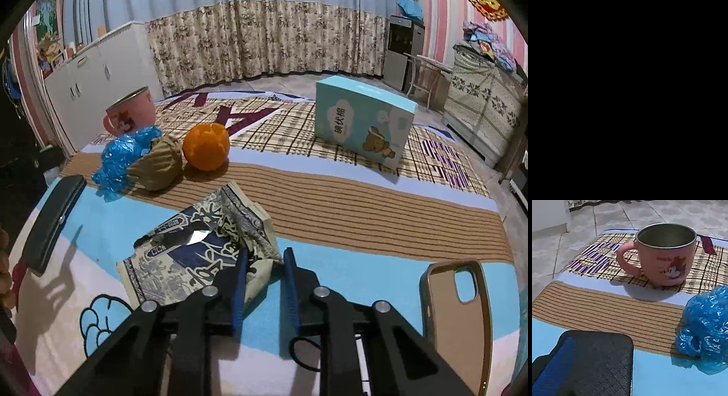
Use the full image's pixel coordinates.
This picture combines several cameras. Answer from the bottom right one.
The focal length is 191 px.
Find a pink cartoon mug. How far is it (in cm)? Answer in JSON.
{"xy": [665, 255], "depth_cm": 21.9}
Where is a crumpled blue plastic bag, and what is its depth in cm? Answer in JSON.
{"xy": [707, 328], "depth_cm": 17.1}
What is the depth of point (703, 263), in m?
0.31
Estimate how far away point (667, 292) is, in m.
0.26
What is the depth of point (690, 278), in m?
0.28
